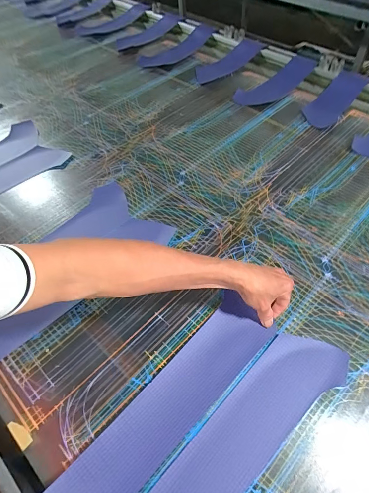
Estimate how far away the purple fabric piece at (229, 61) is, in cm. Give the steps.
Edge pixels: (197, 81), (261, 43)
Actual span ≈ 25.4 cm
Span in the image = √((261 − 197)² + (81 − 43)²) = 74 px
Focal length ≈ 290 px
Distance = focal length × actual span / span in the image = 290 × 25.4 / 74 = 99.5 cm
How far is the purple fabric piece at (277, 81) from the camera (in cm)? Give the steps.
Edge pixels: (241, 105), (315, 60)
Actual span ≈ 27.7 cm
Span in the image = √((315 − 241)² + (105 − 60)²) = 87 px
Distance = focal length × actual span / span in the image = 290 × 27.7 / 87 = 92.3 cm
